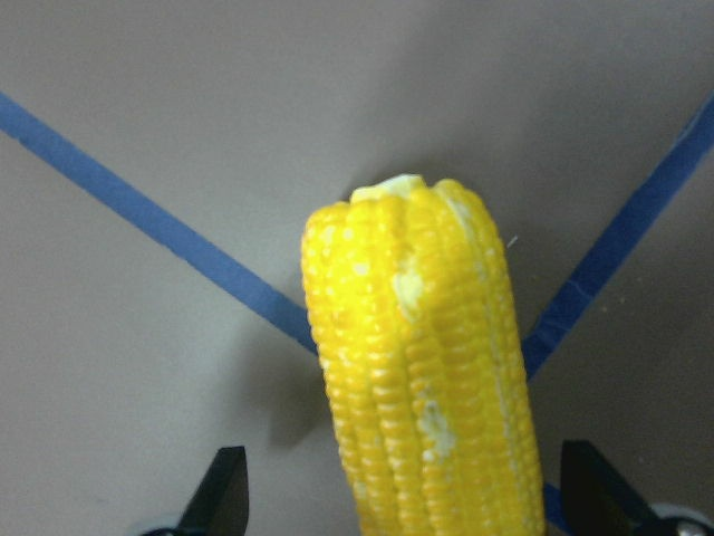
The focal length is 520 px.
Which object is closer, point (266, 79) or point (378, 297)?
point (378, 297)

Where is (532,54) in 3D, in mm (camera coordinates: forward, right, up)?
(149, 50, 62)

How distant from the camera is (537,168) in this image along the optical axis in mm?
152

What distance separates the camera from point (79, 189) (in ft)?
0.540

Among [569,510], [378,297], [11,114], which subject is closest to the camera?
[378,297]

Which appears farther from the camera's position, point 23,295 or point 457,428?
point 23,295

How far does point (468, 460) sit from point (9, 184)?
0.532 ft

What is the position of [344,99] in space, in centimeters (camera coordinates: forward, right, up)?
(15.5, -0.5, 5.1)

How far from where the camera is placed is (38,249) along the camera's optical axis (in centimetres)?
16.8

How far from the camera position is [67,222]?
0.166m

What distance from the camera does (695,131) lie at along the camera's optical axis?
14.7cm

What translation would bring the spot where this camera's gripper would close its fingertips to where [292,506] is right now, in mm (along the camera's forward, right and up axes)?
(9, -34, -20)

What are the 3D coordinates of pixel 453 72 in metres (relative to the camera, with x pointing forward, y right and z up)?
(0.151, 0.027, 0.058)

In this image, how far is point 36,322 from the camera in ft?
0.559

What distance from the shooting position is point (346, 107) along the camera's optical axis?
0.155 m

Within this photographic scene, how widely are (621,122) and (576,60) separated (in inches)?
0.87

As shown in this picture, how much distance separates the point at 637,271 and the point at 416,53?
0.092 metres

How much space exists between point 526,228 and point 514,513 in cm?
7.8

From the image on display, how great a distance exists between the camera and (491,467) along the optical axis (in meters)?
0.116

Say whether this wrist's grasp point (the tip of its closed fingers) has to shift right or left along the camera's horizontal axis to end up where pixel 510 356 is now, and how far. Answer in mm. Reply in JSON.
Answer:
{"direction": "right", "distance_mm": 22}

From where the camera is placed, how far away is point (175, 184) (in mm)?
162

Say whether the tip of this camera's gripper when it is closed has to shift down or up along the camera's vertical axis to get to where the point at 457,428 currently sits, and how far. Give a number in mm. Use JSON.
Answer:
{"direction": "up", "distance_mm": 23}

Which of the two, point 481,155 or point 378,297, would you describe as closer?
point 378,297

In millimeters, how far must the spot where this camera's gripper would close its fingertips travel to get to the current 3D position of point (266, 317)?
60

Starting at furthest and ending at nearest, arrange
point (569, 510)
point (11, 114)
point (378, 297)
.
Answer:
point (11, 114), point (569, 510), point (378, 297)

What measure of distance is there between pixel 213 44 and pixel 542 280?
0.122 m

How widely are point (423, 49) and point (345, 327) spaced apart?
89 millimetres
